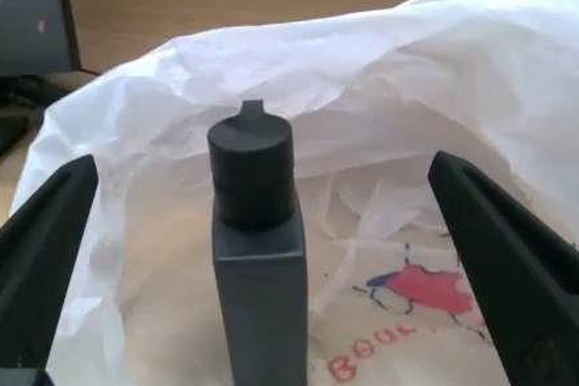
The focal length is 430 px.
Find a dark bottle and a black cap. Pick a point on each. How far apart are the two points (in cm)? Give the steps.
Dark bottle: at (257, 219), depth ≈ 15.4 cm
Black cap: at (250, 138), depth ≈ 14.8 cm
Offset in the image plane ≈ 2.9 cm
Depth offset = 15.4 - 14.8 = 0.6 cm
Total distance = sqrt(offset in the image plane^2 + depth offset^2) = sqrt(2.9^2 + 0.6^2) = 3.0 cm
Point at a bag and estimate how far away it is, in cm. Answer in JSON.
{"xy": [496, 72], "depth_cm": 17.7}
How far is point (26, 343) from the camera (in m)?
0.079
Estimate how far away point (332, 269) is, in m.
0.268
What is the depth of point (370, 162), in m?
0.300
